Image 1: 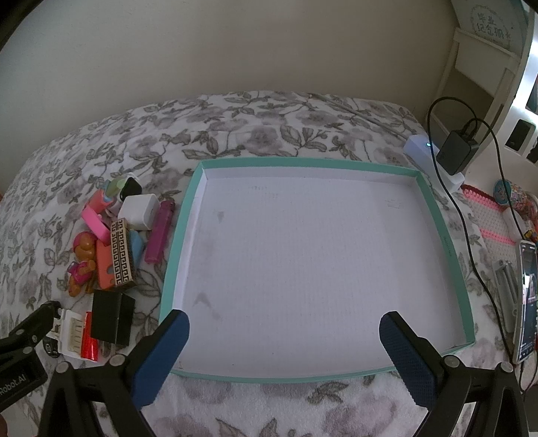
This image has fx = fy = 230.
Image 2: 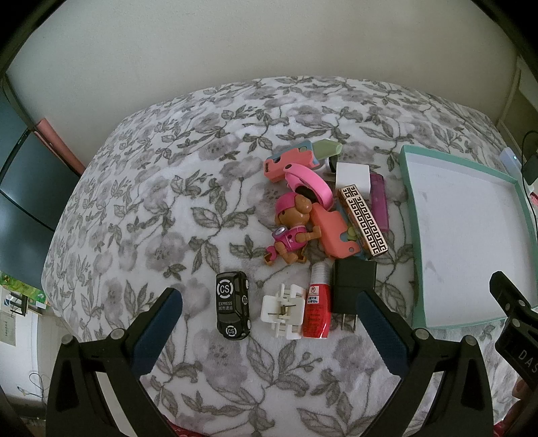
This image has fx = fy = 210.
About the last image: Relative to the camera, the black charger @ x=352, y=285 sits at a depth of 170 mm.
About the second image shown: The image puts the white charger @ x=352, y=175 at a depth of 222 mm.
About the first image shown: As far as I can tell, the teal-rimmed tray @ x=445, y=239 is 207 mm from the camera.
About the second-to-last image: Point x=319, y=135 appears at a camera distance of 334 mm.
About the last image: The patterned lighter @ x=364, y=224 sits 186 mm from the camera.
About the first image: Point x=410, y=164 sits 314 mm from the camera.
